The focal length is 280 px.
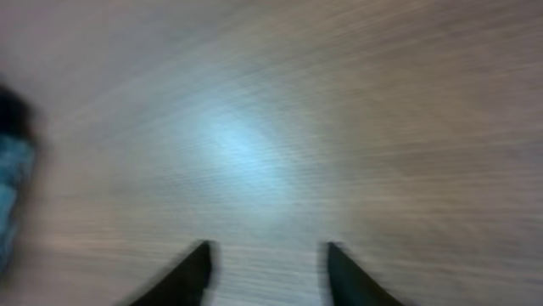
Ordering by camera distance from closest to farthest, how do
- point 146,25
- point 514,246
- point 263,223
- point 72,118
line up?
point 514,246 < point 263,223 < point 146,25 < point 72,118

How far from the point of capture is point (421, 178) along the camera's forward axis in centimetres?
11.6

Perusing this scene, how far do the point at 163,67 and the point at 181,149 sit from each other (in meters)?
0.06

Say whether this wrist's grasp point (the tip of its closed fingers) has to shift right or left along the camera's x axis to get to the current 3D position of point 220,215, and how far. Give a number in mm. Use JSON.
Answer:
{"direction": "left", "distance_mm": 29}

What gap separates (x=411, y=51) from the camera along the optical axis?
0.390 ft

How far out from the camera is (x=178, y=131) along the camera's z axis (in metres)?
0.18

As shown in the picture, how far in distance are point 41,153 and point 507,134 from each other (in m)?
0.37

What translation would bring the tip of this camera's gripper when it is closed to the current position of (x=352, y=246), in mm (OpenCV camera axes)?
(39, 9, 34)

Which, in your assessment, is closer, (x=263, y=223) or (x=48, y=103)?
(x=263, y=223)

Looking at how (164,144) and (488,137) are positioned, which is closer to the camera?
(488,137)

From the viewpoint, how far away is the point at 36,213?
0.28 meters

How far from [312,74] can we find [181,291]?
0.11 meters

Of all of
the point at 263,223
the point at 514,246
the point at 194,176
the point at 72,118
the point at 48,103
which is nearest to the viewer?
the point at 514,246

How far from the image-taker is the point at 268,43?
0.15m

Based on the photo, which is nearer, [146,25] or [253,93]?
[253,93]

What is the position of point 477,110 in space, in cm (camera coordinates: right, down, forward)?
(8.2, -1.6, 10.7)

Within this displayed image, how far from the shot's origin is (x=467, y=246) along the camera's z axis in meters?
0.11

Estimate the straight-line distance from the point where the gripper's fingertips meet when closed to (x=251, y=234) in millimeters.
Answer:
62

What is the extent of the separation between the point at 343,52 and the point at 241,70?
0.06 metres

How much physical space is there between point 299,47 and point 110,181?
181 mm

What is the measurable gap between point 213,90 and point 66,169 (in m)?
0.18

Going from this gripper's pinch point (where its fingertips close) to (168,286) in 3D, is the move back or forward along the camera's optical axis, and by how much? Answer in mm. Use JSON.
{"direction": "back", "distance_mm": 34}

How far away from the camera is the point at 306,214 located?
0.459 ft

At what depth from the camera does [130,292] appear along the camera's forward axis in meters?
0.21

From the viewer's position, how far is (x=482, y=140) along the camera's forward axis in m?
0.11

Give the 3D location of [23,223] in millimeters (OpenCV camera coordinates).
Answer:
(-266, 78, 295)

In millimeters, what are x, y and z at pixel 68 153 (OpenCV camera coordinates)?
(-187, 1, 255)
